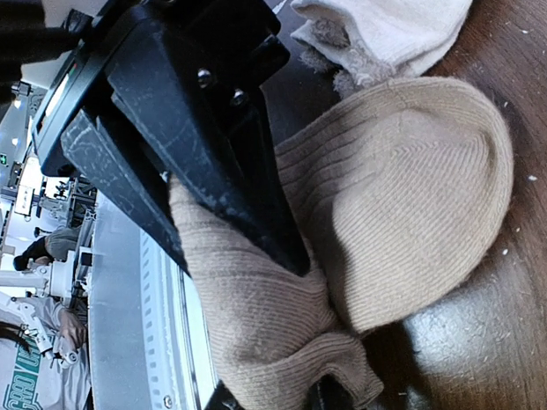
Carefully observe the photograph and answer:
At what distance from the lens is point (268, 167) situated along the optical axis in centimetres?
8.9

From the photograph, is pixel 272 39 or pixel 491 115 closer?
pixel 491 115

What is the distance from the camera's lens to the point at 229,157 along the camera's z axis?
0.219 ft

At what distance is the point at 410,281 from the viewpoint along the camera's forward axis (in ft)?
0.193

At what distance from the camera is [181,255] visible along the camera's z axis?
0.070 m

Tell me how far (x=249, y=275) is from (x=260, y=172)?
0.116 feet

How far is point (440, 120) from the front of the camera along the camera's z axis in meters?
0.061

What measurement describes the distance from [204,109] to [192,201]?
21 millimetres

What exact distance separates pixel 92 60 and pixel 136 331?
21.8cm

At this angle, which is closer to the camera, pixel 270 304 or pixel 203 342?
pixel 270 304

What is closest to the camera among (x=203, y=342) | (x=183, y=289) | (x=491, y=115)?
(x=491, y=115)

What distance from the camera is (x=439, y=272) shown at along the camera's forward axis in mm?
55

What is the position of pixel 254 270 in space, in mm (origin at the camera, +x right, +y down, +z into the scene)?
(-4, 14, 63)

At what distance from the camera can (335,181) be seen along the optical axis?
0.079 meters

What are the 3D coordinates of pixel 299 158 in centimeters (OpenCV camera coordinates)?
(0.8, -1.4, 9.2)

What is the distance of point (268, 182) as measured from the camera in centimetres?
8.5

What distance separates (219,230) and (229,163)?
1.5cm

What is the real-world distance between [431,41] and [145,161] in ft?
0.316

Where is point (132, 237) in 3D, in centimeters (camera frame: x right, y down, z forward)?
(-13.7, 3.2, 26.8)

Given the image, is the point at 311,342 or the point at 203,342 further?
the point at 203,342

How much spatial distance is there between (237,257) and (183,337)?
124 mm

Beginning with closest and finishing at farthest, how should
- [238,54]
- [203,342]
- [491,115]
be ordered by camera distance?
[491,115] → [238,54] → [203,342]

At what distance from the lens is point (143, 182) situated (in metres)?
0.068
